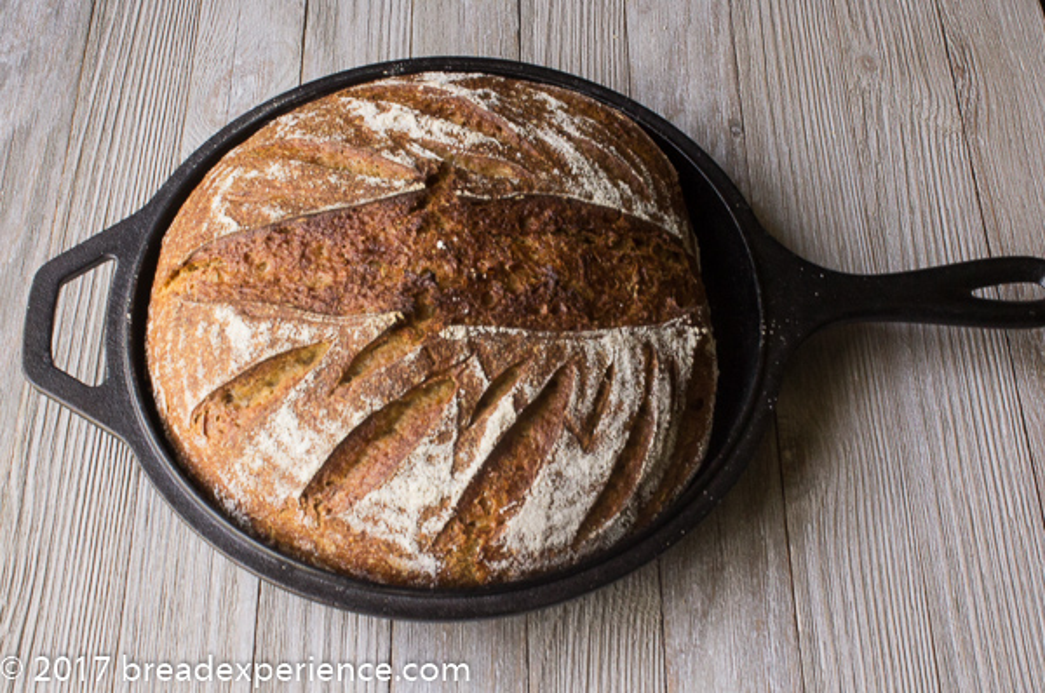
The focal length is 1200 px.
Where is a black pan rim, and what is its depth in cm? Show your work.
Location: (391, 594)
Edges: (108, 338), (756, 443)
Apparent span = √((756 − 108)² + (443 − 338)²) = 656 px
True span ≈ 26.7 cm
Depth = focal length × true span ÷ apparent span = 1200 × 26.7 ÷ 656 = 48.8 cm
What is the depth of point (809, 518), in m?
0.556
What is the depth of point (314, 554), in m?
0.481
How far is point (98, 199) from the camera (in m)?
0.627
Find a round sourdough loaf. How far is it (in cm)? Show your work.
Location: (434, 329)
Edges: (152, 335), (706, 324)
Apparent span = √((706 − 152)² + (335 − 324)²) = 554 px
True span ≈ 22.1 cm
Depth = focal length × true span ÷ apparent span = 1200 × 22.1 ÷ 554 = 47.9 cm
